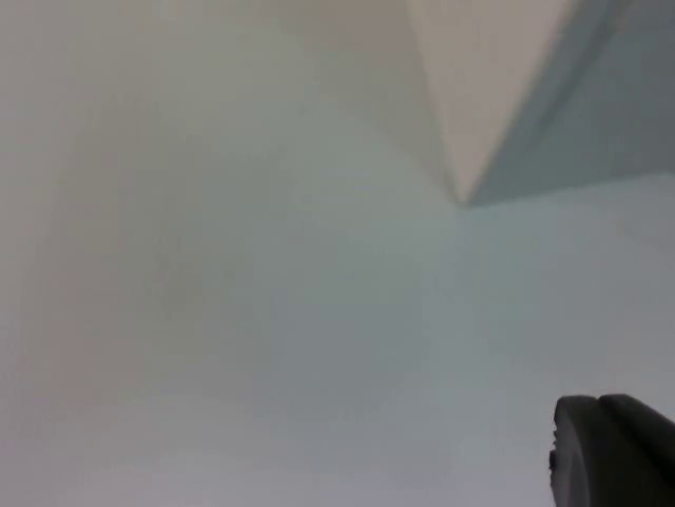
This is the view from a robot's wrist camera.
Q1. Could you check if the spot at pixel (x=316, y=104) is closer to the camera than 9.2 in? Return a boolean.
A1. False

Q2. Guess how far the cabinet at pixel (x=496, y=106) is from the lens. [inches] Roughly is fine.
A2. 10 in.

Q3. Distance between the spot at pixel (x=316, y=104) and the cabinet at pixel (x=496, y=106) please
[inches] Roughly is fine.
A3. 6 in.

